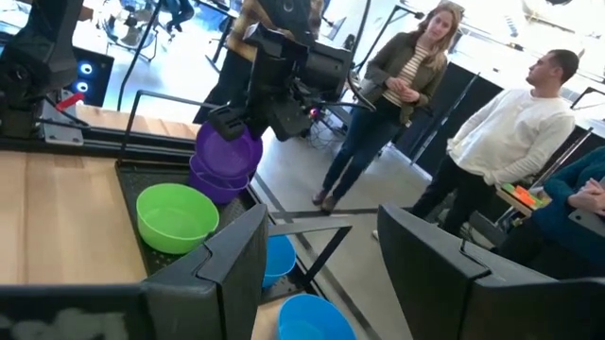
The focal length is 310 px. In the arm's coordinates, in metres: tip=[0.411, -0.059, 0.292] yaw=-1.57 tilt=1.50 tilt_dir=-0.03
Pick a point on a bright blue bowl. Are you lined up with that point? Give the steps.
Bright blue bowl: pixel (312, 320)
Where the gripper would land if lowered vertically: below the image
Offset right in the image ≈ 0.142 m
Offset up in the image ≈ 0.219 m
Image right, in the arm's axes = (cos(yaw), sin(yaw)) = (cos(-1.57), sin(-1.57)) = (0.001, -1.000)
Image up, in the arm's axes = (-sin(yaw), cos(yaw)) = (1.000, 0.001)
Move = offset right × image right + offset up × image up = 0.142 × (0.001, -1.000) + 0.219 × (1.000, 0.001) = (0.219, -0.142) m
New position = tip + move = (0.411, -0.059) + (0.219, -0.142) = (0.630, -0.201) m
Length of the move = √(0.219² + (-0.142)²) = 0.261 m
Lined up (within 0.02 m)? 0.261 ≥ 0.02, so no
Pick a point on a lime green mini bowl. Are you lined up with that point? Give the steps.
Lime green mini bowl: pixel (177, 212)
Where the gripper would land if lowered vertically: below the image
Offset right in the image ≈ -0.104 m
Offset up in the image ≈ 0.328 m
Image right, in the arm's axes = (cos(yaw), sin(yaw)) = (cos(-1.57), sin(-1.57)) = (0.001, -1.000)
Image up, in the arm's axes = (-sin(yaw), cos(yaw)) = (1.000, 0.001)
Move = offset right × image right + offset up × image up = -0.104 × (0.001, -1.000) + 0.328 × (1.000, 0.001) = (0.328, 0.104) m
New position = tip + move = (0.411, -0.059) + (0.328, 0.104) = (0.739, 0.045) m
Length of the move = √(0.328² + 0.104²) = 0.344 m
Lined up (within 0.02 m)? 0.344 ≥ 0.02, so no
